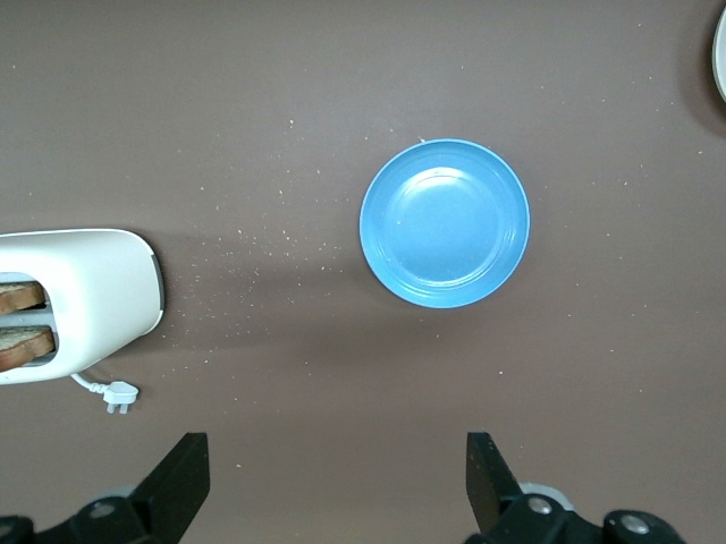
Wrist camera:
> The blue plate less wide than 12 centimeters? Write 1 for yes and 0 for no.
0
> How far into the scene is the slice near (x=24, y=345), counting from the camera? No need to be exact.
about 37 centimeters
